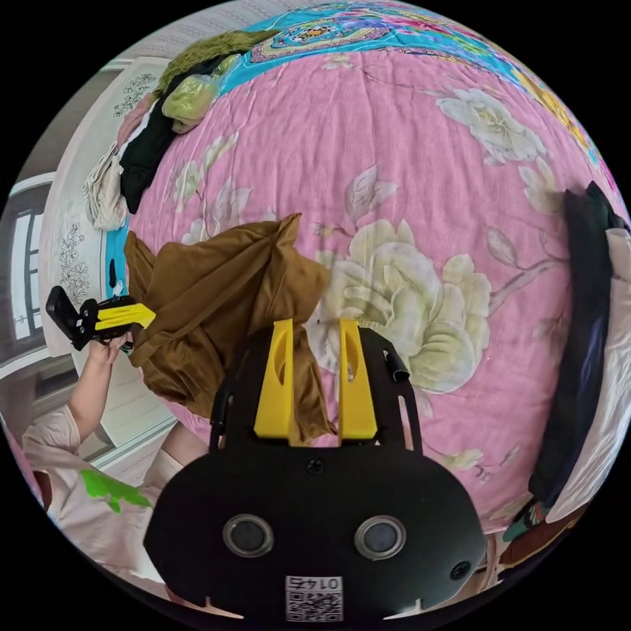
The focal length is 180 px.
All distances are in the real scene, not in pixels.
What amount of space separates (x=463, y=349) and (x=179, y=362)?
1.455ft

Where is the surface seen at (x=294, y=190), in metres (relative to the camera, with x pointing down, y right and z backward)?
(-0.143, -0.022, -0.171)

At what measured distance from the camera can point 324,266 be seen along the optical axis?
180mm

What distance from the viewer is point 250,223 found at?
20.0 cm

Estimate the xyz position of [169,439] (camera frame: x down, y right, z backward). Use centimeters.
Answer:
(43.4, -54.1, -47.7)

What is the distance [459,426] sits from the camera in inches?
5.81

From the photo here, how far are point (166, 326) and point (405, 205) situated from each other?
0.416m

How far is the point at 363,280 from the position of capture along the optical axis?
170 millimetres

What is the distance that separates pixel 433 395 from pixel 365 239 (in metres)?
0.167

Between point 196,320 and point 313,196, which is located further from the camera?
point 196,320

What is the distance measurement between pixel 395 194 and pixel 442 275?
8.2 centimetres

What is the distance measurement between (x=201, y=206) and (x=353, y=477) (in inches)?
13.92

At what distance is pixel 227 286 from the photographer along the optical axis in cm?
22.2

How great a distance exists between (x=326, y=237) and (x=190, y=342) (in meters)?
0.283

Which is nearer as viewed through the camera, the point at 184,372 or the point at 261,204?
the point at 261,204

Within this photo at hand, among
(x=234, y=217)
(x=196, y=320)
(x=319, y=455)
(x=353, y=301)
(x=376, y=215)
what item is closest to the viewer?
(x=319, y=455)

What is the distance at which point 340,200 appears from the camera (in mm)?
156

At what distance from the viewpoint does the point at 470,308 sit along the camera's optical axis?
0.129 meters

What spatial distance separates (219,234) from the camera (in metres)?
0.210

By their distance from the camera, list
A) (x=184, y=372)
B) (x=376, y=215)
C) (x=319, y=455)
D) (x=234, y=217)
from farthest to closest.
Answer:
(x=184, y=372) > (x=234, y=217) > (x=376, y=215) > (x=319, y=455)

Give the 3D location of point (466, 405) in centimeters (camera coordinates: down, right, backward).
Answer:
(8.7, 15.9, -14.3)

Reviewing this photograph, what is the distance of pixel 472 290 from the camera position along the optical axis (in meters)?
0.126

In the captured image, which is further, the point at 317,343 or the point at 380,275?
the point at 317,343
